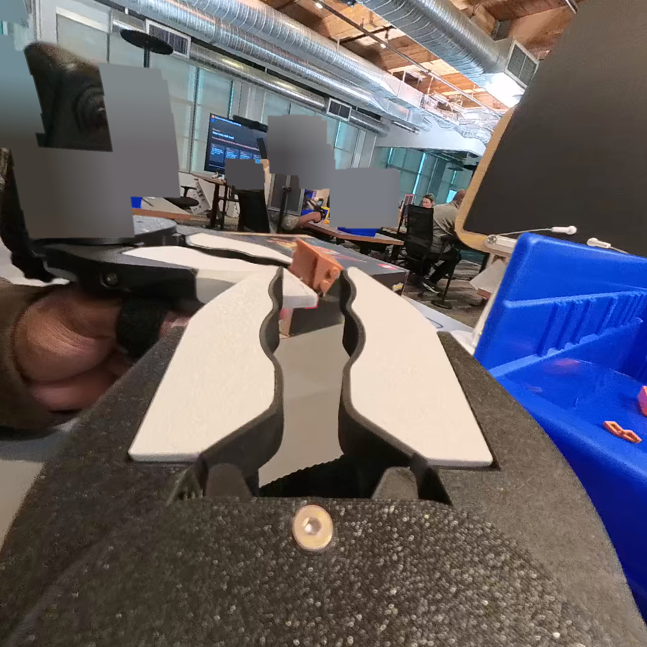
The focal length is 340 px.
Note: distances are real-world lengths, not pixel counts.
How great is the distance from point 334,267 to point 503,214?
43.4cm

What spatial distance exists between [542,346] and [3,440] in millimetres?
305

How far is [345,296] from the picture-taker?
0.120 metres

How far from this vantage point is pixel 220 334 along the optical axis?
0.300 ft

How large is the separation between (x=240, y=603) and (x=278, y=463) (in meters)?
0.201

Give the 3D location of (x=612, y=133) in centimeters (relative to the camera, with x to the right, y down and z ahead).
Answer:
(36.3, -24.2, 41.4)

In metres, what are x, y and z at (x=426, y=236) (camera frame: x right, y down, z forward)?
(1.152, -0.997, 3.733)

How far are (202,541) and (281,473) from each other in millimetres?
193

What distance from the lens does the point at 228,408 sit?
7.3 cm

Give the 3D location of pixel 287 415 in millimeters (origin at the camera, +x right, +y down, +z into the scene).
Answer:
(-31, 74, 286)

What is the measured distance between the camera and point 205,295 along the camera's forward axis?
14.9 centimetres

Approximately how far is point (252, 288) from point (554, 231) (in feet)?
1.526

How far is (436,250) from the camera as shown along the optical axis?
3.843 m

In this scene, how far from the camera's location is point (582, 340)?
0.195 m

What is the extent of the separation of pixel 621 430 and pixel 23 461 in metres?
0.347

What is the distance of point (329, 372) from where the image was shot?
0.364m

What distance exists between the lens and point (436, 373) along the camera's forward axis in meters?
0.084

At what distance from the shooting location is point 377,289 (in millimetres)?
113
